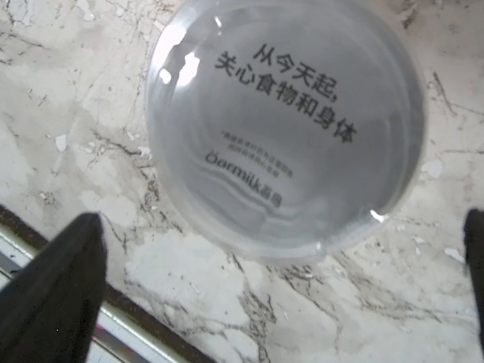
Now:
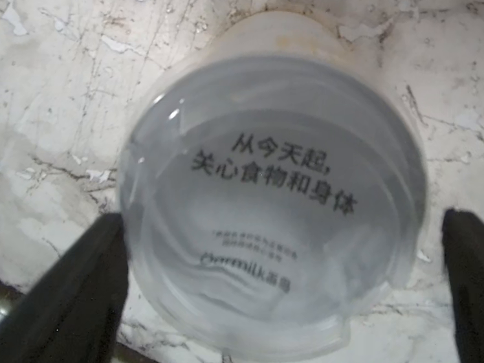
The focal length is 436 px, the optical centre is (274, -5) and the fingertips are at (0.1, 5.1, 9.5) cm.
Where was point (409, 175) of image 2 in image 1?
[410, 117]
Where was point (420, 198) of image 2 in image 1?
[416, 143]
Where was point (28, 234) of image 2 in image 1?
[87, 206]
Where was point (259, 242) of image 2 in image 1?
[261, 154]
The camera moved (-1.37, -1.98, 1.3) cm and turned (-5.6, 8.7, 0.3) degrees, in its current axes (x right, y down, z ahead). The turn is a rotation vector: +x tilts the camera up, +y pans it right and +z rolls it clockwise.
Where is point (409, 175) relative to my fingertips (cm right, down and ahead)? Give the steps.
Same point in image 1: (410, 117)
Lens distortion: small
With the camera's turn undone = (410, 117) rotated by (5.6, -8.7, -0.3) degrees = (338, 68)
Shift in y = 68 - 175 = -107 px
Pixels from centre = 68 - (-5) = 73 px
Depth = (focal length * move down - pixels from centre * move ahead) / shift = (436 * (-1.98) - 73 * 1.3) / (-107) = (-863.28 - 94.9) / (-107) = -958.18 / (-107) = 9.0 cm
Right of the camera ≈ 2.8 cm
Down from the camera ≈ 3.5 cm
Offset = (right, down, depth) - fingertips = (2.8, 3.5, 9.0) - (0.1, 5.1, 9.5) = (2.7, -1.6, -0.5) cm
Is that point where the fingertips would close? maybe
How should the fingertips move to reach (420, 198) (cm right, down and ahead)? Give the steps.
Same point in image 1: (416, 143)
Lens distortion: small
With the camera's turn undone = (416, 143) rotated by (5.6, -8.7, -0.3) degrees = (344, 92)
Shift in y = 92 - 198 = -106 px
Pixels from centre = 92 - (-5) = 97 px
Depth = (focal length * move down - pixels from centre * move ahead) / shift = (436 * (-1.98) - 97 * 1.3) / (-106) = (-863.28 - 126.1) / (-106) = -989.38 / (-106) = 9.3 cm
Right of the camera ≈ 3.1 cm
Down from the camera ≈ 4.1 cm
Offset = (right, down, depth) - fingertips = (3.1, 4.1, 9.3) - (0.1, 5.1, 9.5) = (3.0, -1.0, -0.2) cm
Is that point where the fingertips would close? maybe
